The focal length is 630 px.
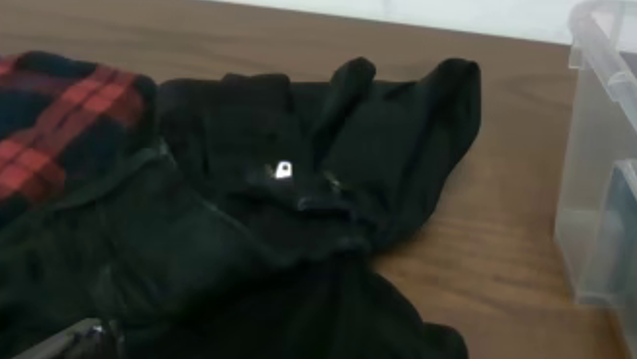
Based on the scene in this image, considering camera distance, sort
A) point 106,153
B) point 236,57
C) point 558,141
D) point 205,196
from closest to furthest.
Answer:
point 205,196 < point 106,153 < point 558,141 < point 236,57

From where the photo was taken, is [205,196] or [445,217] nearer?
[205,196]

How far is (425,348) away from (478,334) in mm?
74

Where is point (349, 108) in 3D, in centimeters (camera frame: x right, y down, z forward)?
(1.8, -3.9, 34.3)

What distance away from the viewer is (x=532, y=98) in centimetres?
48.6

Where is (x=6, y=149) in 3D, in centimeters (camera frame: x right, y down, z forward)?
(-15.3, -1.6, 33.8)

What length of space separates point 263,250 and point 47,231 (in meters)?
0.089

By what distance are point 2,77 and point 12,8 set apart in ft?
0.734

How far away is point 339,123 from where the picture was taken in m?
0.339

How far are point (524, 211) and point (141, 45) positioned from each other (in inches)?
13.33

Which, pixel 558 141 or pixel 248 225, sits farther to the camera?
pixel 558 141

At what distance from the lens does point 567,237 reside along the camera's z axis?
1.101 ft

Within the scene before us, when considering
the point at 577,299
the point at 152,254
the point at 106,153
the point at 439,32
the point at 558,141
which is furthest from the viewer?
the point at 439,32

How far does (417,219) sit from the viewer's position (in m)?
0.329

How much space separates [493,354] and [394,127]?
0.395 ft

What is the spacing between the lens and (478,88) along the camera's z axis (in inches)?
14.16

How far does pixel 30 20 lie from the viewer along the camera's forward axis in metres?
0.569

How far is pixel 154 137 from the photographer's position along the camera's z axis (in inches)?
12.54

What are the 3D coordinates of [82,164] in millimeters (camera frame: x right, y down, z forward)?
(-119, -8, 346)

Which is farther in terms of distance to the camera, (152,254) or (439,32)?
(439,32)

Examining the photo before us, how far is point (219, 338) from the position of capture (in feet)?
0.804

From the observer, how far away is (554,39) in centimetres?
57.4

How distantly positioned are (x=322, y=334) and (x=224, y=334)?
36mm
